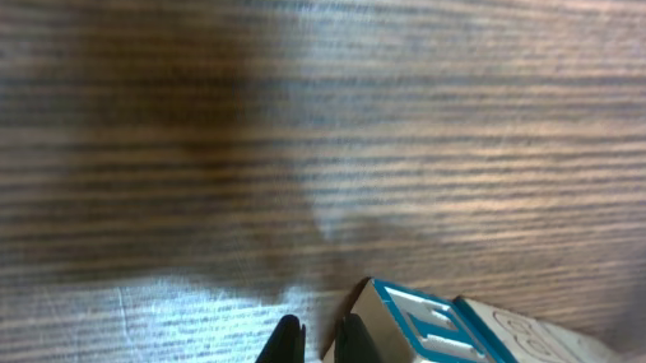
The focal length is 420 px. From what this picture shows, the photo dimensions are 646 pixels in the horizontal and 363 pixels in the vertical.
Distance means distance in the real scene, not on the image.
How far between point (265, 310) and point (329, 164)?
4.1 cm

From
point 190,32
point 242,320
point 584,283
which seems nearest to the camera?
point 190,32

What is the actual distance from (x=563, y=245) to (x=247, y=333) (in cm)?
9.3

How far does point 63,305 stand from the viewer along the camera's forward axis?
0.090m

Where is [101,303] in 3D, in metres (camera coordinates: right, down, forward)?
(-0.051, 0.028, 0.092)

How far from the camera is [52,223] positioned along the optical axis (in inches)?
3.29

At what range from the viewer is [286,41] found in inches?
3.25

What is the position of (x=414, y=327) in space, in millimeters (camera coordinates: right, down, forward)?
(20, 33, 92)

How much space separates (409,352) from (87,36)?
8.6 centimetres

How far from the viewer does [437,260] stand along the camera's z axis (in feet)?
0.367

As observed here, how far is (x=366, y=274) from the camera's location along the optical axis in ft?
0.353

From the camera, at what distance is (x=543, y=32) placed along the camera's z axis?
0.096 m

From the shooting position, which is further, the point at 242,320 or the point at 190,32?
the point at 242,320

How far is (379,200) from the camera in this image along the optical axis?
0.330 ft

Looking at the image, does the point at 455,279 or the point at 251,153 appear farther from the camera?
the point at 455,279

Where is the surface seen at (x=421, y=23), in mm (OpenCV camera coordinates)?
(21, -33, 88)

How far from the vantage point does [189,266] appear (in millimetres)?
94

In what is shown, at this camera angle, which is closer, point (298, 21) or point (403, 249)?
point (298, 21)

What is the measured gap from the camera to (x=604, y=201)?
0.119 meters

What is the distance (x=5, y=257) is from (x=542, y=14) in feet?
0.419

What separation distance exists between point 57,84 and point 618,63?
0.415 feet

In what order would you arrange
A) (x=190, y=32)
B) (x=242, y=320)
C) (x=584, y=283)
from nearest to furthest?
1. (x=190, y=32)
2. (x=242, y=320)
3. (x=584, y=283)

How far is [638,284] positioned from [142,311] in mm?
153
